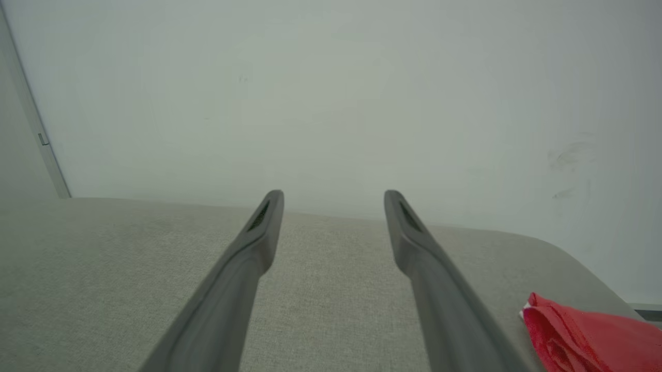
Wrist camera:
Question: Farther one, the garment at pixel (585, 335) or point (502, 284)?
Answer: point (502, 284)

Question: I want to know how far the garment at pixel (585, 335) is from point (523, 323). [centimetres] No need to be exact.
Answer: 7

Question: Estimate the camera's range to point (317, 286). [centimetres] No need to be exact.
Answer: 31

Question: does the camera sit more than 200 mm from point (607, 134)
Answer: yes

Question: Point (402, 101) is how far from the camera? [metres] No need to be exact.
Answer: 0.55

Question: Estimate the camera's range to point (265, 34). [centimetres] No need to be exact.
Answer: 55

